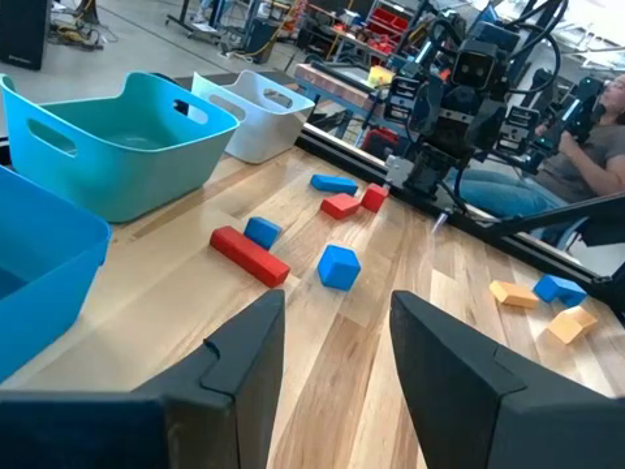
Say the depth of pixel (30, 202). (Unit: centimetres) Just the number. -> 24.9
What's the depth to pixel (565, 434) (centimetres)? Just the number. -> 4.9
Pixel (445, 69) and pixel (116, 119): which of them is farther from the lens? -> pixel (445, 69)
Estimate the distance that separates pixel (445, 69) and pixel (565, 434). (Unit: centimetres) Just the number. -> 59.7
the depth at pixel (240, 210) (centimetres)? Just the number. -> 46.5
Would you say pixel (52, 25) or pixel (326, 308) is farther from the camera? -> pixel (52, 25)
